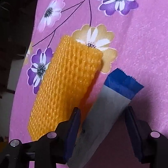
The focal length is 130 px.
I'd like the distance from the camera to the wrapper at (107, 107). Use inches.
4.1 in
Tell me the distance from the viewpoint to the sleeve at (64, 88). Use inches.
5.1 in
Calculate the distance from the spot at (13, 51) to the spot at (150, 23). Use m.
1.601 m
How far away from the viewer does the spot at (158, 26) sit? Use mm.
108 mm
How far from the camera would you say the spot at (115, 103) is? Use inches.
3.9 in
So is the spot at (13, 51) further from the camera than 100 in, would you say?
No
